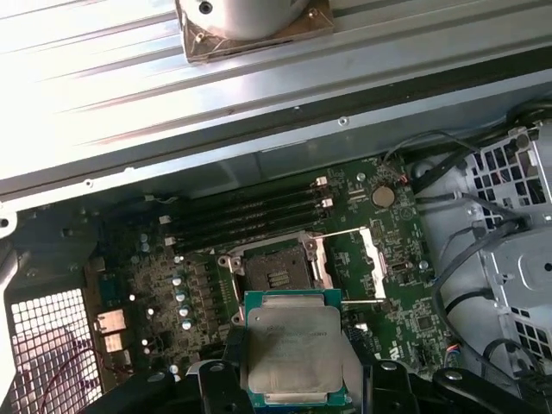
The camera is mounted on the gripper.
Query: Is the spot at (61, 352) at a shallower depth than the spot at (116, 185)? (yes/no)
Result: no
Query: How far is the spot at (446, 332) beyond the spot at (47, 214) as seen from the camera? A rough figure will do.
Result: approx. 9 cm
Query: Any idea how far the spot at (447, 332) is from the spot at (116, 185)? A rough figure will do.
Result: approx. 30 cm
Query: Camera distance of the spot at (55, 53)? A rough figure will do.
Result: approx. 37 cm
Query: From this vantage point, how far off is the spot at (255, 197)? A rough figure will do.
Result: approx. 33 cm
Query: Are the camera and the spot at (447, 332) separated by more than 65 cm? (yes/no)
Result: no
